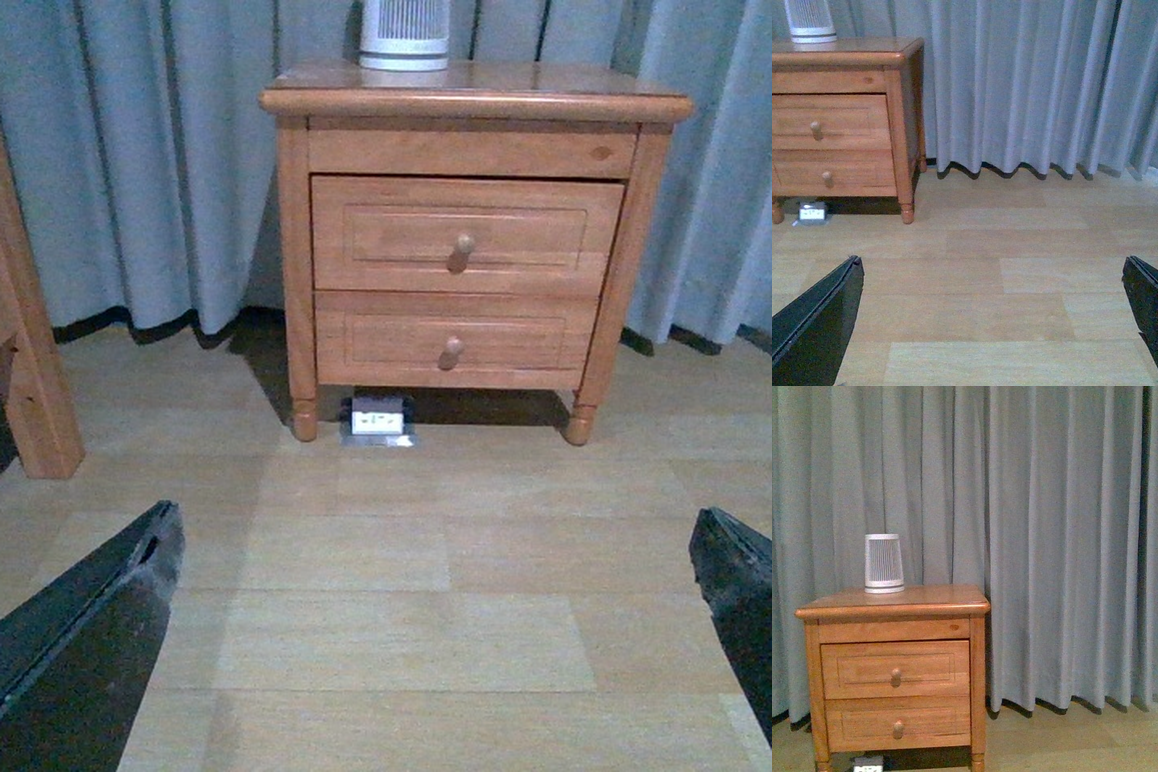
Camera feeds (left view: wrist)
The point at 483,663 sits 25.9 in from the camera.
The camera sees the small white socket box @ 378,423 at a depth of 38.1 in.
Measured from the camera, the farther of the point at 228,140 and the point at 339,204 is the point at 228,140.
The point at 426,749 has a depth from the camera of 22.8 in.
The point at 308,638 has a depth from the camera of 26.7 in.
